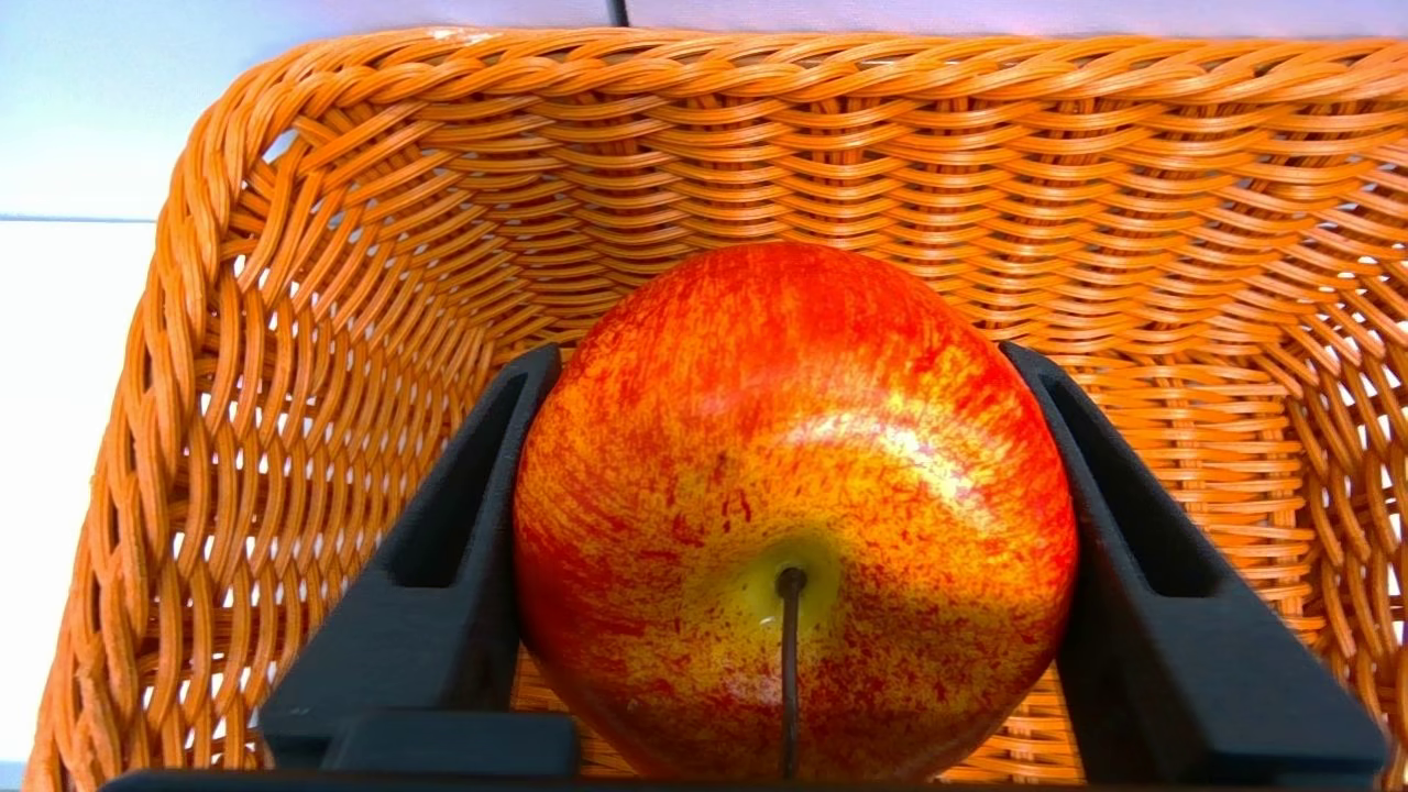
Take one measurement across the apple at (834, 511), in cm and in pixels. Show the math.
True span ≈ 6.6 cm
Endpoints: (514, 511), (1071, 511)
Span in the image = 1071 - 514 = 557 px
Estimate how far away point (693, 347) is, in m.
0.078
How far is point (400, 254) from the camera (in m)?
0.174
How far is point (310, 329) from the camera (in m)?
0.154
